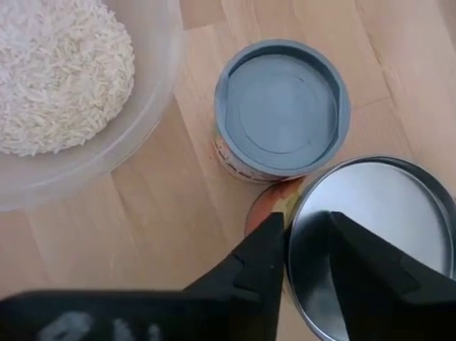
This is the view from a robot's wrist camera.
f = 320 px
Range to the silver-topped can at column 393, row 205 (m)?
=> 0.122 metres
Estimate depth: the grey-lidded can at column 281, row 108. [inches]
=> 5.7 inches
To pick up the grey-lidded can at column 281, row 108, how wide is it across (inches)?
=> 2.5 inches
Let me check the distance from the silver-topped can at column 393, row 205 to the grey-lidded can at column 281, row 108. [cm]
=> 6.3 centimetres
